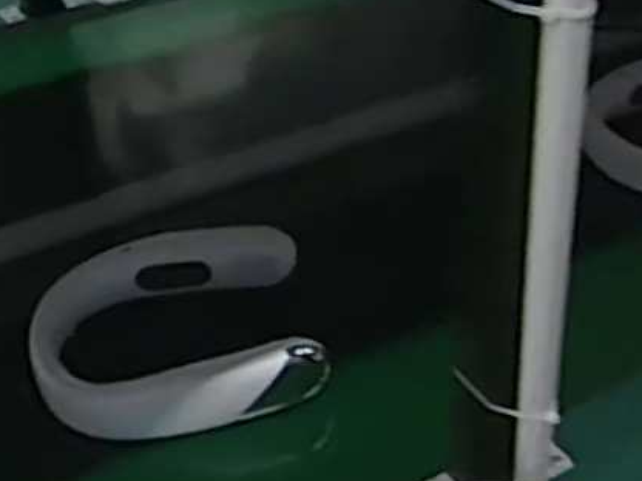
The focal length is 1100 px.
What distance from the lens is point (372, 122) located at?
1.047 metres

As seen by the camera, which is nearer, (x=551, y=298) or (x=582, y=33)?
(x=582, y=33)

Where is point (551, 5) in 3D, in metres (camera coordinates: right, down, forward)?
(0.100, -0.102, 0.473)

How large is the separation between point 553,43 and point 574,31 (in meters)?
0.011

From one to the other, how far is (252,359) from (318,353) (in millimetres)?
50

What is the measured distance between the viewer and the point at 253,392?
2.568 ft

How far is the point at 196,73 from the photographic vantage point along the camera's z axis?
243.0 cm

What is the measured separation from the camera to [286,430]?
86.6 centimetres

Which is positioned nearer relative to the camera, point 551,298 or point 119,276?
point 551,298

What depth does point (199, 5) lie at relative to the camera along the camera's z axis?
1.486 m

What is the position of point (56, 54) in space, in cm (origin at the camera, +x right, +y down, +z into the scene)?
(-35.0, -24.6, 147.6)

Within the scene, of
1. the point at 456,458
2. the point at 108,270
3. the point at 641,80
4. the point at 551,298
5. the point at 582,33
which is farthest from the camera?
the point at 641,80

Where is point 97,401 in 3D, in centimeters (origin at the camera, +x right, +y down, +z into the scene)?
(-15.9, 11.5, 79.0)

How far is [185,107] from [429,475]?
175.5cm

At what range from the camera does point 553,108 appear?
20.01 inches

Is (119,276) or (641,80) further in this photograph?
(641,80)

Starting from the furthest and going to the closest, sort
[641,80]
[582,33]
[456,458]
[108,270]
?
1. [641,80]
2. [108,270]
3. [456,458]
4. [582,33]

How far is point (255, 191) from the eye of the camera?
3.354 ft

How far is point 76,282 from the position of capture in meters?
0.899

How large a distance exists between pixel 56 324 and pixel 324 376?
21.9 centimetres

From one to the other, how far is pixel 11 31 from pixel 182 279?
66.5cm

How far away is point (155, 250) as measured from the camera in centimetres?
90.2

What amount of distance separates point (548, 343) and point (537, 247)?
0.080 metres
